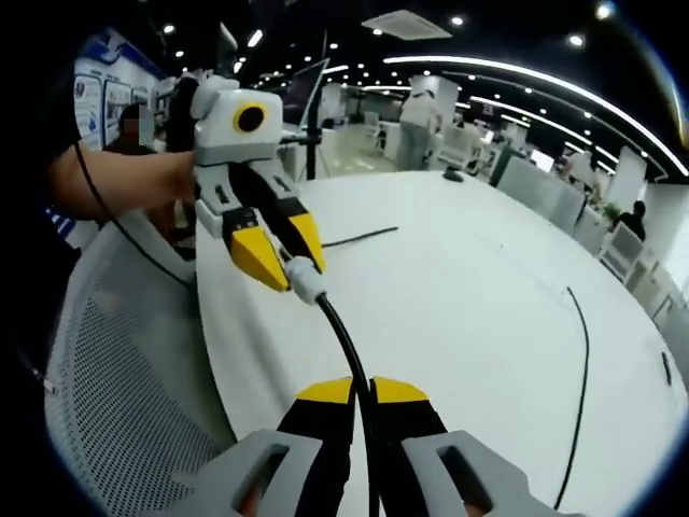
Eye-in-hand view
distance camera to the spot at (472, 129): 237.3 centimetres
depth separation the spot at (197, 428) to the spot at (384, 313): 15.6 centimetres
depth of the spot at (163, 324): 19.0 centimetres
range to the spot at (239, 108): 12.9 centimetres
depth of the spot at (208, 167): 15.1 centimetres
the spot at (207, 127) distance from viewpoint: 12.6 centimetres
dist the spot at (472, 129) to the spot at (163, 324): 343.1 centimetres
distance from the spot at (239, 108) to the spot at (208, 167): 5.6 centimetres
